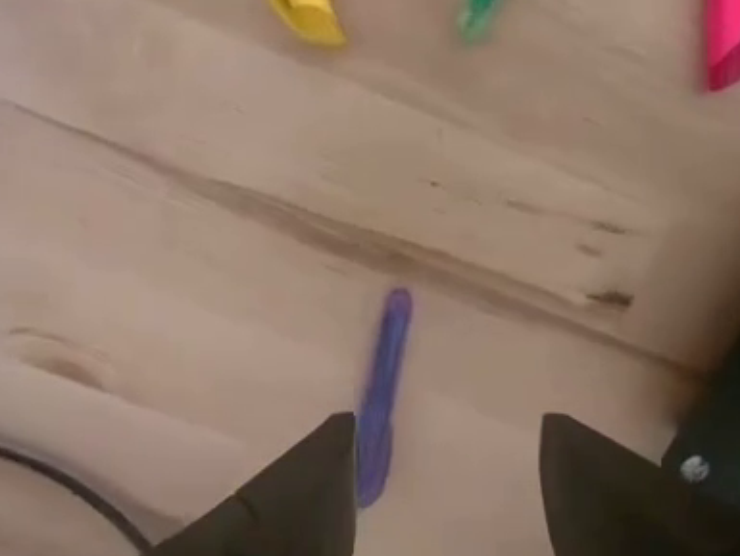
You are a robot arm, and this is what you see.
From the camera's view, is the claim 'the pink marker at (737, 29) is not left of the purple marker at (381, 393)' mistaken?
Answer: no
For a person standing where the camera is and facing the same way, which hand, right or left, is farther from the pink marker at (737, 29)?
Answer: left
